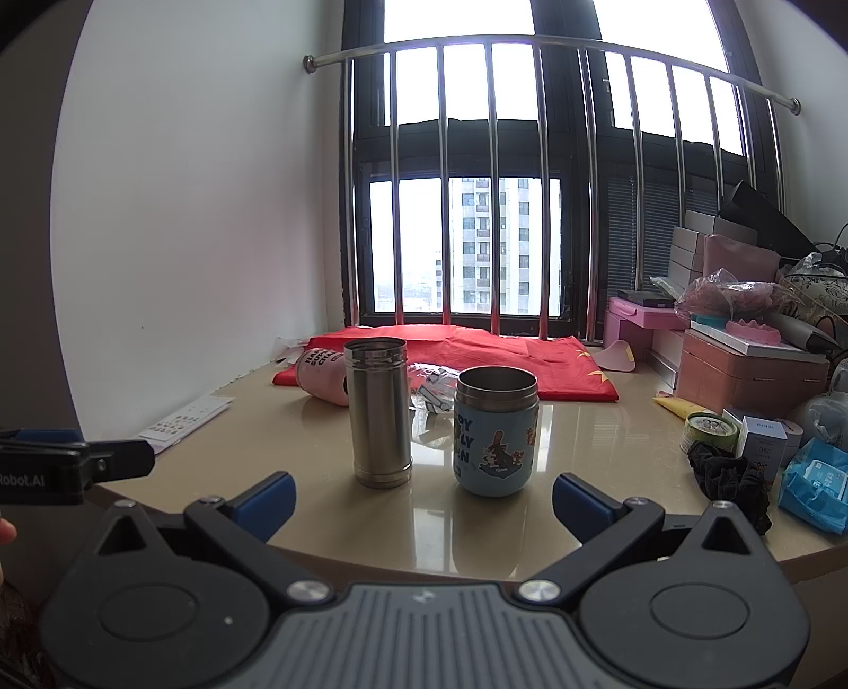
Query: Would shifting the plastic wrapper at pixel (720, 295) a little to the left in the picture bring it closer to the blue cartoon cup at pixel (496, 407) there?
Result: yes
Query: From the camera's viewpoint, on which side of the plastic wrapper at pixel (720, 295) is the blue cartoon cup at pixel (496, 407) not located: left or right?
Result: right
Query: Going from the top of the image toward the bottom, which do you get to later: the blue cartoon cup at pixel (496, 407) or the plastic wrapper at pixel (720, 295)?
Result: the blue cartoon cup
